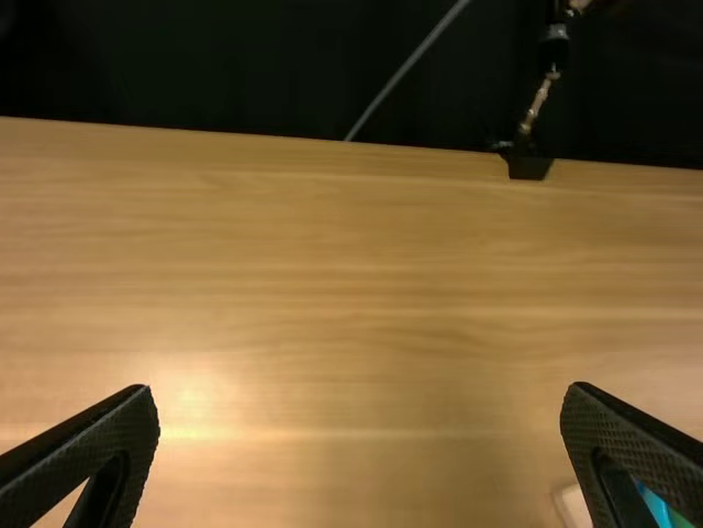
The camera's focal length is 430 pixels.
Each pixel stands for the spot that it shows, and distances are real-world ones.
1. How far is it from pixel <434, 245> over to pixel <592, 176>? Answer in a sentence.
The distance separating pixel <434, 245> and pixel <592, 176> is roughly 268 millimetres.
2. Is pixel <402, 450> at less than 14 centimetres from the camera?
No.
